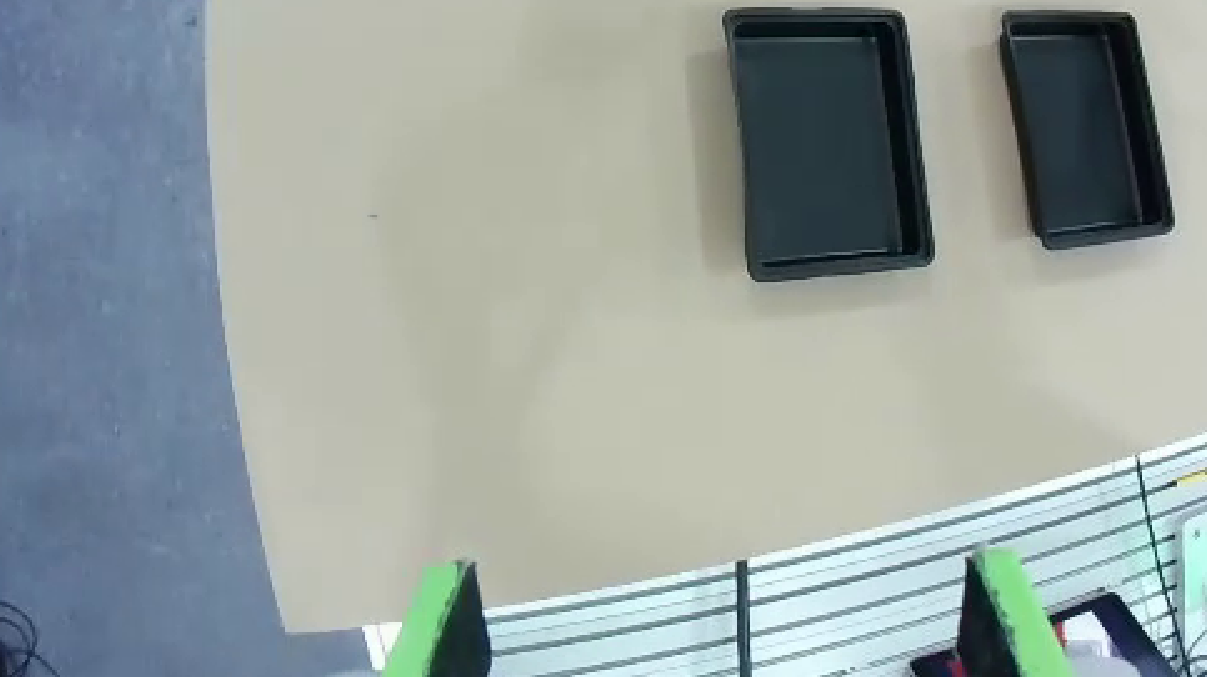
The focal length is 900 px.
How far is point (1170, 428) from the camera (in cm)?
71.6
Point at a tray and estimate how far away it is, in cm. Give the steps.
Position in the image: (835, 193)
Opposite edges: (742, 147), (917, 129)
Span in the image = sqrt((917 - 742)^2 + (147 - 129)^2) = 176 px
Physical span: about 12.8 cm
Distance = focal length * physical span / span in the image = 900 * 12.8 / 176 = 65.5 cm
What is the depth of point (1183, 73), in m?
0.732
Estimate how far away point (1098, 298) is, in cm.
70.0
